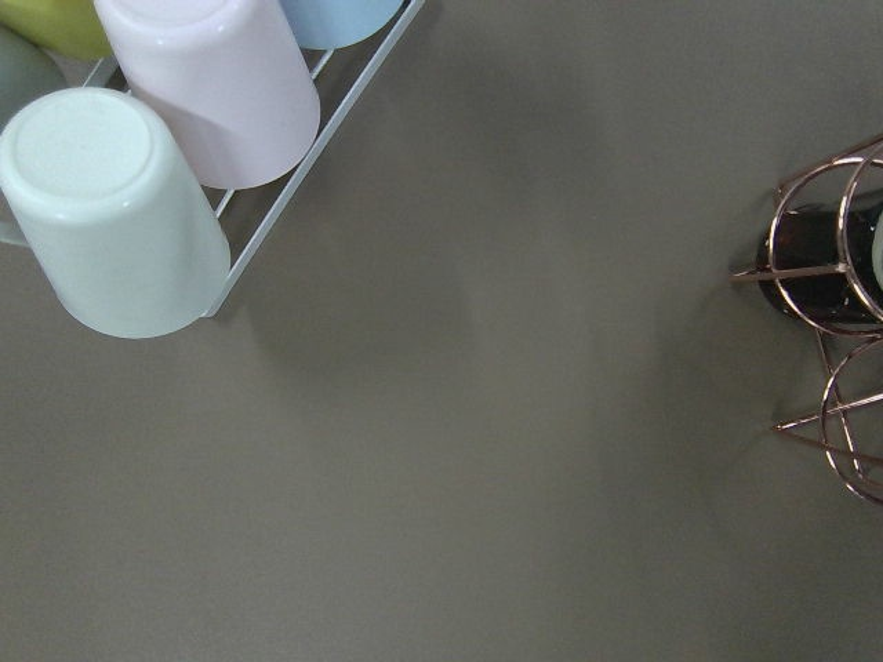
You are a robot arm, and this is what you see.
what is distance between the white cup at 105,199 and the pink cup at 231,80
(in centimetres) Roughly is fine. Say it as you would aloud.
six centimetres
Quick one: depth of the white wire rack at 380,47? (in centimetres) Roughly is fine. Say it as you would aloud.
thirty-six centimetres
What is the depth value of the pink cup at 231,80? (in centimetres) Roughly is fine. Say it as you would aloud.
twenty-four centimetres
